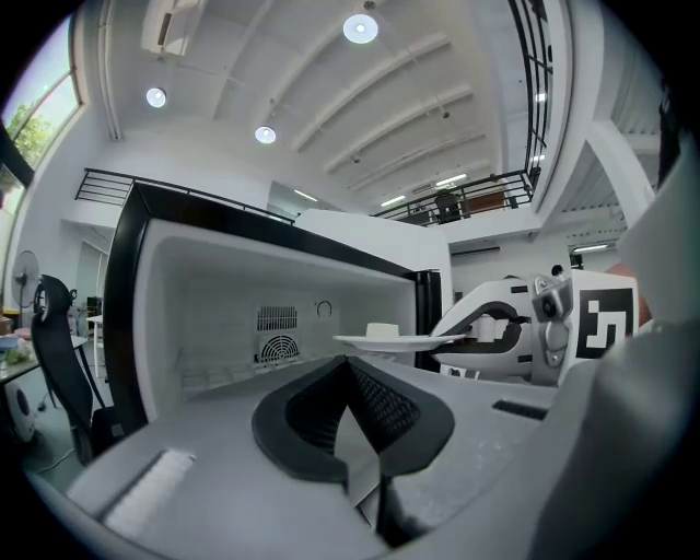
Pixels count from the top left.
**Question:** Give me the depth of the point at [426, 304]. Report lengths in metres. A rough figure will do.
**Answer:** 0.3

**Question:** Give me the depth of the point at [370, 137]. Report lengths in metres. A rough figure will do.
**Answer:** 3.9

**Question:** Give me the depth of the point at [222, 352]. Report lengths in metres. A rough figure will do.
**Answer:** 0.2

